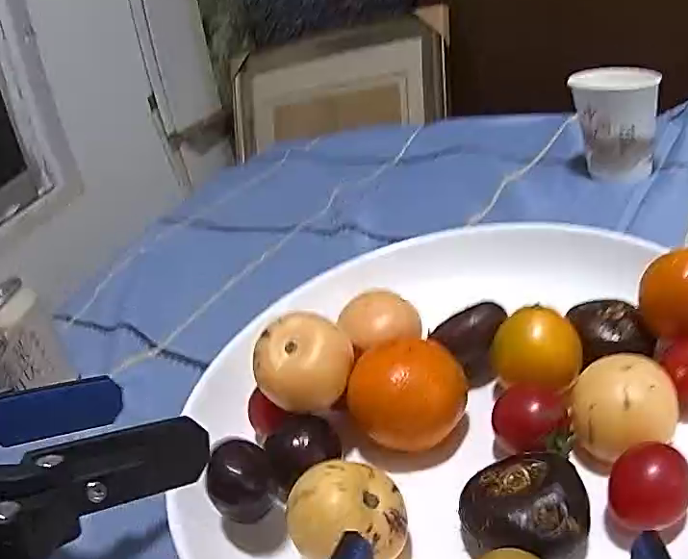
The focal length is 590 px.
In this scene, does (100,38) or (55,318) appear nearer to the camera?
(55,318)

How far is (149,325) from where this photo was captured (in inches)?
17.18

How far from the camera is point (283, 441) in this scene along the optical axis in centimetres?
22.9

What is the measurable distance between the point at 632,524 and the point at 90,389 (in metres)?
0.203

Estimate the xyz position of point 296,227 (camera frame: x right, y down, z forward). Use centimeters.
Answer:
(-4.2, -4.6, 51.8)

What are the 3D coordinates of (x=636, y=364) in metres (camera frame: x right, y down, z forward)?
(0.105, 0.029, 0.194)

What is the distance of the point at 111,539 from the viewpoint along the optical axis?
258 mm

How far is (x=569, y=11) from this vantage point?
1146mm

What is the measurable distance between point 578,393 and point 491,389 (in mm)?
57

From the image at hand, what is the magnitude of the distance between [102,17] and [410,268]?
1.428 meters

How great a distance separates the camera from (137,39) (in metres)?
1.454

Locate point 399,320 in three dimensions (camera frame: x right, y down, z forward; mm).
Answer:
(26, 20, 280)

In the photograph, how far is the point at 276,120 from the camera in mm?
1599

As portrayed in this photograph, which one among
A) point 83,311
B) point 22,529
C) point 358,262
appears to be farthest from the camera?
point 83,311

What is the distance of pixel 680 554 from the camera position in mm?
151

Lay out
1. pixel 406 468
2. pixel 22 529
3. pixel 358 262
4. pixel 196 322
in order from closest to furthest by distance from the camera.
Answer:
1. pixel 22 529
2. pixel 406 468
3. pixel 358 262
4. pixel 196 322

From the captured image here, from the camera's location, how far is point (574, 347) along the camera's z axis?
22.3cm

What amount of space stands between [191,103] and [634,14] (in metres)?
1.165

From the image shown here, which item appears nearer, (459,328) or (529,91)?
(459,328)

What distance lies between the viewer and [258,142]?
5.414 feet

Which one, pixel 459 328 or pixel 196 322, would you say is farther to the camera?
pixel 196 322

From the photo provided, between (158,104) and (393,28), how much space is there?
652 mm

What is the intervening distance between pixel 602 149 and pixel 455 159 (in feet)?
0.520
